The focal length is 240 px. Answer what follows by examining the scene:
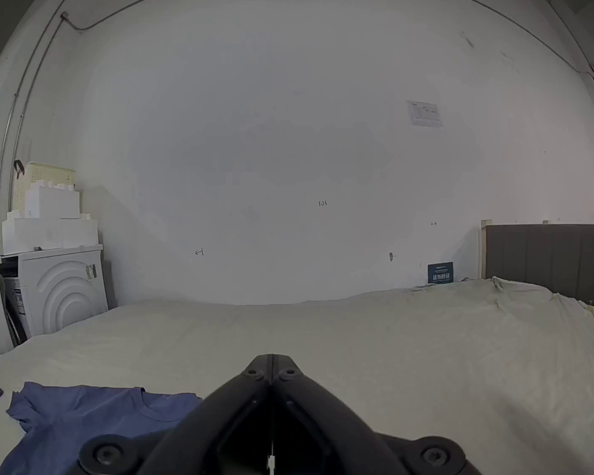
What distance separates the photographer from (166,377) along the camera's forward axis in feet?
1.402

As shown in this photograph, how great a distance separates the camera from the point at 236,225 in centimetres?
116.1

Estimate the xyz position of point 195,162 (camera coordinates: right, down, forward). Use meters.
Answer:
(-0.531, -0.410, 1.152)

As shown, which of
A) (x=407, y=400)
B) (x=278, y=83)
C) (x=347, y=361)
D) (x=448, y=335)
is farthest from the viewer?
(x=278, y=83)

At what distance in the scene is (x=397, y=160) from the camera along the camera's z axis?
1.168m

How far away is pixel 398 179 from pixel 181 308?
49.56 inches

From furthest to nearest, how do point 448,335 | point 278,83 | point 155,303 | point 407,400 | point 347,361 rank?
point 278,83 > point 155,303 > point 448,335 > point 347,361 > point 407,400

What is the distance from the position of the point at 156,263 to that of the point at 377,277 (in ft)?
3.911

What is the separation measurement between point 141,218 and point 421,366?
56.07 inches

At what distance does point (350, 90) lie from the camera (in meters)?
1.156

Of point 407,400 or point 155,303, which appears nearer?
point 407,400

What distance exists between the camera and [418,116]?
3.821 ft

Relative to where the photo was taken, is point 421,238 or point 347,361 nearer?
point 347,361

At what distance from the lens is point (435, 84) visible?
1159mm

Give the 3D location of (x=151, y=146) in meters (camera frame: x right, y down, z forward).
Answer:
(-0.825, -0.545, 1.148)

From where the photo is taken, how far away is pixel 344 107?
1.157 meters

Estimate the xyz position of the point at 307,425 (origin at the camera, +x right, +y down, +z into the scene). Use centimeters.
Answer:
(0.5, 5.9, 5.9)

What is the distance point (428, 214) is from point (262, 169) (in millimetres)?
906

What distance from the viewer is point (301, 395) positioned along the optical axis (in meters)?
0.071

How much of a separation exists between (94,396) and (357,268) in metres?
1.146

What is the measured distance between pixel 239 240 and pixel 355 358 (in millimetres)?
821

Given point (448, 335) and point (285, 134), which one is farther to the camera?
point (285, 134)

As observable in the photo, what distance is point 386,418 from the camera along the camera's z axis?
309 mm
